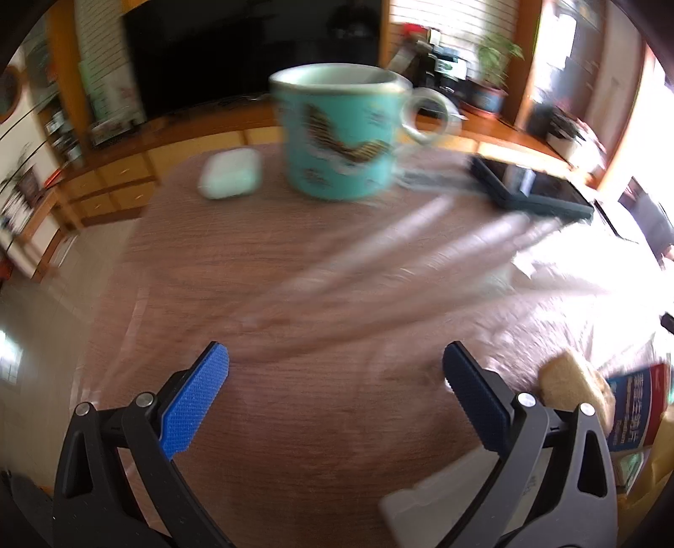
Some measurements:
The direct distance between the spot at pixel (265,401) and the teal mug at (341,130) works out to 13.3 centimeters.
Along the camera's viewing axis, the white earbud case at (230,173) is 16.8 centimeters out.
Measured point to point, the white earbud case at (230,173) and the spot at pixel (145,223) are 8.6 centimeters apart.
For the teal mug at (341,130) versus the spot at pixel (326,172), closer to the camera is the teal mug at (341,130).
